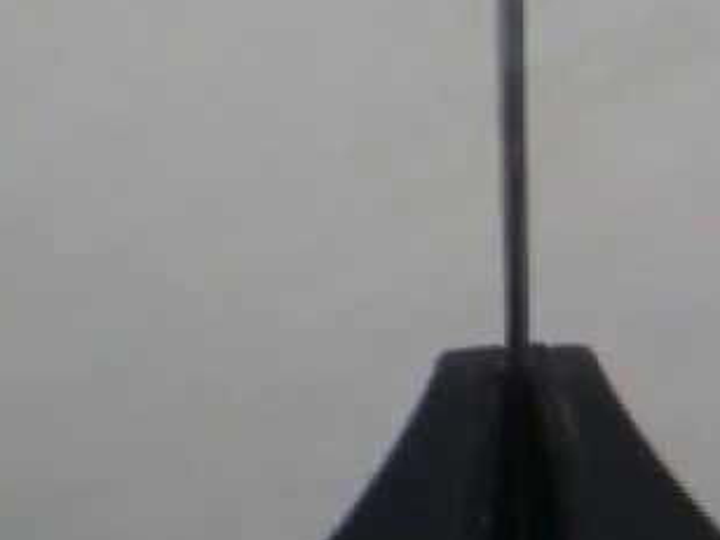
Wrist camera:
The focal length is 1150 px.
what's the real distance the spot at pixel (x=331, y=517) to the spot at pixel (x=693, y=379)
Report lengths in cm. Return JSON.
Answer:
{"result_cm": 7.6}
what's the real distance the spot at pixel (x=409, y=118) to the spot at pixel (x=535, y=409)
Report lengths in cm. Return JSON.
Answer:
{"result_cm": 11.9}
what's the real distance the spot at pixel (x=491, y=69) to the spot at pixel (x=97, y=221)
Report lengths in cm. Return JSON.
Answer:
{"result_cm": 8.3}
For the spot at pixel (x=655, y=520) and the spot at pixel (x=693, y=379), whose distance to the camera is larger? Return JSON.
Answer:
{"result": "spot at pixel (x=693, y=379)"}
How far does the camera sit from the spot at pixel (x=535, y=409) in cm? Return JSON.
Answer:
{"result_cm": 10.2}
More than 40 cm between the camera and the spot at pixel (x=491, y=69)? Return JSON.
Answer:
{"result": false}
